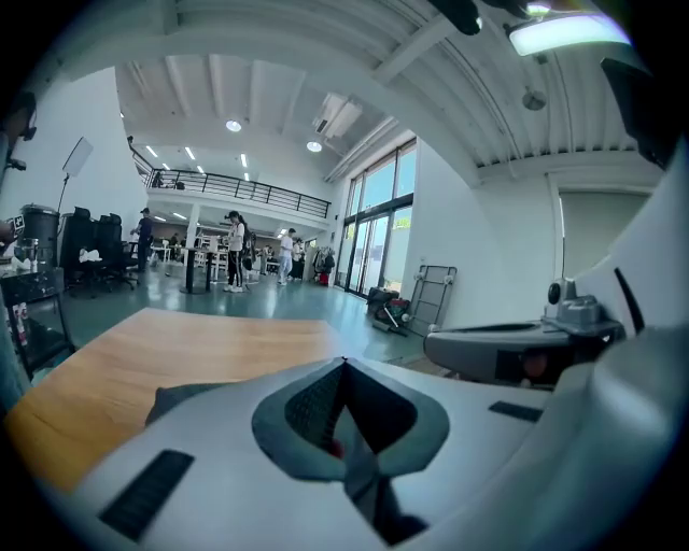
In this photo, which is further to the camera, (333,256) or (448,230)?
(333,256)

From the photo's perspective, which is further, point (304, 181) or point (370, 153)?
point (304, 181)

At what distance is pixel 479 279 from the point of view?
6.108 feet

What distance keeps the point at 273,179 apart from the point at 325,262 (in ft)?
12.782

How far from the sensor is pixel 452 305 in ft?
7.054

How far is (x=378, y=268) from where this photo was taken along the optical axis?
13.923 feet

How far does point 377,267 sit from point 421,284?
1777 mm

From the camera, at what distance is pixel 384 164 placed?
4338 mm

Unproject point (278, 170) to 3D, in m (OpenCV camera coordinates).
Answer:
(-2.518, -4.197, 5.447)

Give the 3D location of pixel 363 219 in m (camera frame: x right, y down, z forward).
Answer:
(0.660, -1.873, 4.993)

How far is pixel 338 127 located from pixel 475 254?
522.5 cm

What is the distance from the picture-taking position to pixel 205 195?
4569mm

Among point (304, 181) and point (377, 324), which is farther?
point (304, 181)

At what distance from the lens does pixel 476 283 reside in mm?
1896

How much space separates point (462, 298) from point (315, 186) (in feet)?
21.399

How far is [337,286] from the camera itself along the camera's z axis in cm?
599.3

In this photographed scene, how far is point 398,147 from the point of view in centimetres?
376.4

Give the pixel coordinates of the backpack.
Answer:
[178, 398]
